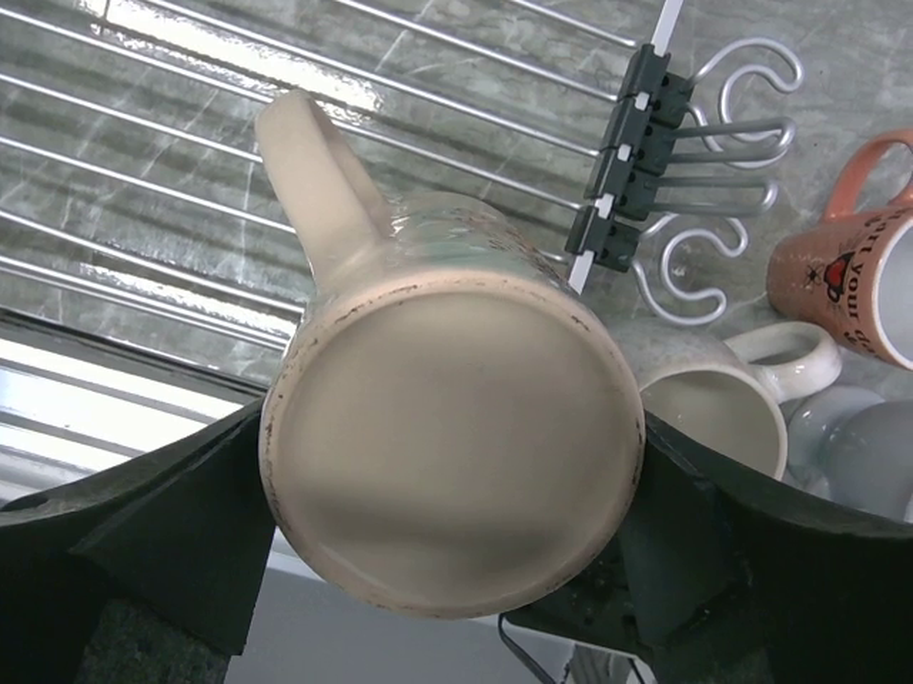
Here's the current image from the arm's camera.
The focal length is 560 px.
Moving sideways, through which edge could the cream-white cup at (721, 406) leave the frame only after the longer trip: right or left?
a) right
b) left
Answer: b
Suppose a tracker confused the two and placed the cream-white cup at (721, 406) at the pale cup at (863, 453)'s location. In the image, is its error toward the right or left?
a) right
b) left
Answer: a
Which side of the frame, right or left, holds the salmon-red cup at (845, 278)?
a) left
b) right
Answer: b
